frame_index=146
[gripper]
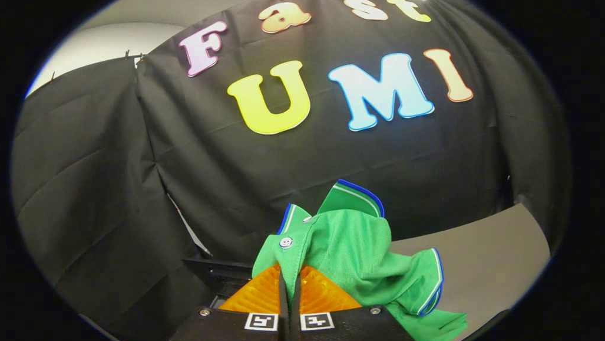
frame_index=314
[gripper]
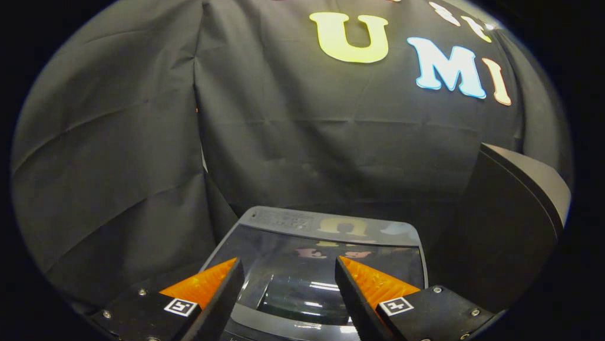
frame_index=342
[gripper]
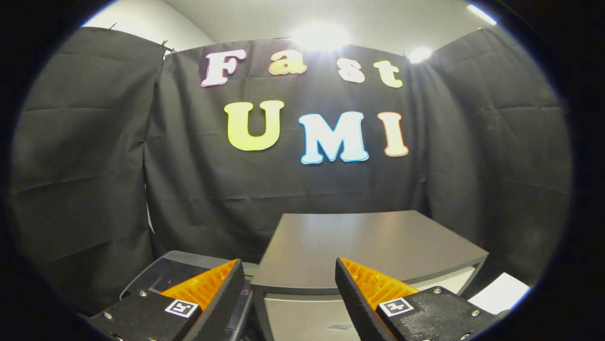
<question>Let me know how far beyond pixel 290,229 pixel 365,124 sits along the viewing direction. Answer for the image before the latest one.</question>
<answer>30.7 centimetres</answer>
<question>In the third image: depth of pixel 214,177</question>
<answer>88.7 centimetres</answer>
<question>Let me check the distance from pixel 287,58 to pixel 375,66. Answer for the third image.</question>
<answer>58.4 centimetres</answer>
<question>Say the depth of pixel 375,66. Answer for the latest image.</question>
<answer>104.7 centimetres</answer>
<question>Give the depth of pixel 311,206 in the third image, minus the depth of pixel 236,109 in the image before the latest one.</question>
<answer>33.6 centimetres</answer>
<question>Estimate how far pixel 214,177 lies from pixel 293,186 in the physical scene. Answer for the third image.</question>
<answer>40.4 centimetres</answer>
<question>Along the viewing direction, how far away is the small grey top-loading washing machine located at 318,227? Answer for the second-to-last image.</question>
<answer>35.4 centimetres</answer>
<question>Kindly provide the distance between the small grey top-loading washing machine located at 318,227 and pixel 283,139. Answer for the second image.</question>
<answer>41.9 centimetres</answer>
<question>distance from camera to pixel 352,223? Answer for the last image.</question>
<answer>41.9 centimetres</answer>
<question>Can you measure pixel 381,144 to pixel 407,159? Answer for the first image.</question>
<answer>13.3 centimetres</answer>
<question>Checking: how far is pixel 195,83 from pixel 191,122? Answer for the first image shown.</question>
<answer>21.5 centimetres</answer>
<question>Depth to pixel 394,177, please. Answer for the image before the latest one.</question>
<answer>68.9 centimetres</answer>
